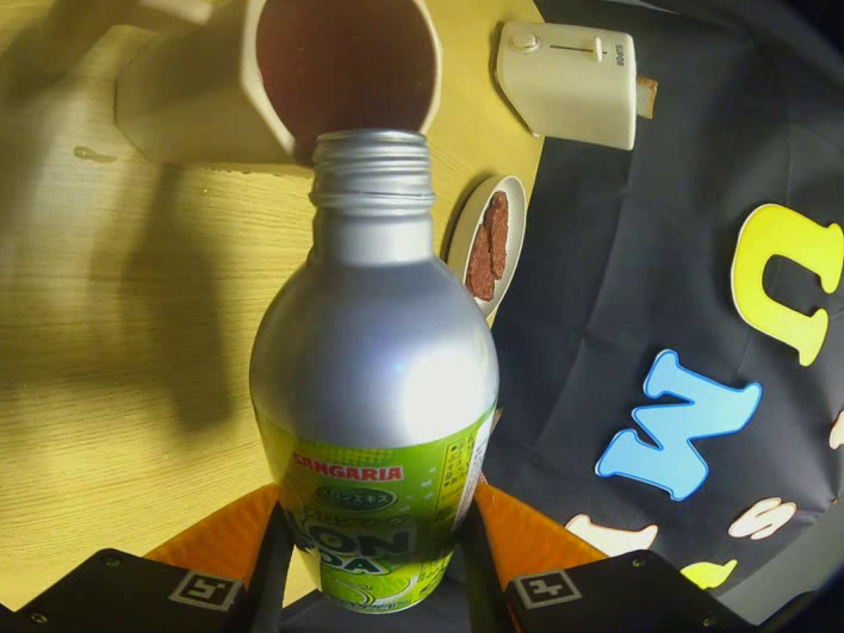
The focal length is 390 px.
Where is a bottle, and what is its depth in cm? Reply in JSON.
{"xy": [374, 364], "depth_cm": 7.5}
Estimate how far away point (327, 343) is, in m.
0.076
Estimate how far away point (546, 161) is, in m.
0.685
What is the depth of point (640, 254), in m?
0.622
